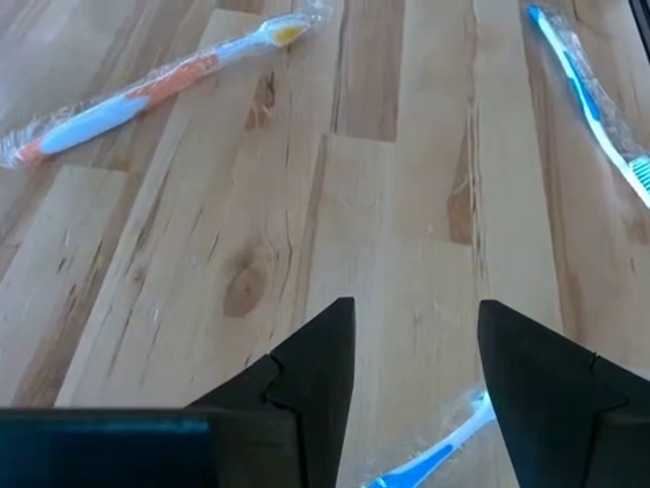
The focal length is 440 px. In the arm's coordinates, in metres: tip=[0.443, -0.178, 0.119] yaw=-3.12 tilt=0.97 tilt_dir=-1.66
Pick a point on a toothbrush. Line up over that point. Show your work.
Toothbrush: pixel (641, 171)
Going straight down, the gripper lands at: (365, 420)
Error right in the image ~ 0.152 m
Error up in the image ~ 0.131 m
Image right, in the arm's axes = (cos(yaw), sin(yaw)) = (cos(-3.12), sin(-3.12)) = (-1.000, -0.022)
Image up, in the arm's axes = (-sin(yaw), cos(yaw)) = (0.022, -1.000)
Move = error right * image right + error up * image up = 0.152 * (-1.000, -0.022) + 0.131 * (0.022, -1.000) = (-0.149, -0.134) m
New position = tip + move = (0.443, -0.178) + (-0.149, -0.134) = (0.294, -0.312) m
Length of the move = sqrt((-0.149)**2 + (-0.134)**2) = 0.200 m
Already lined up (within 0.02 m)? 0.200 >= 0.02, so no
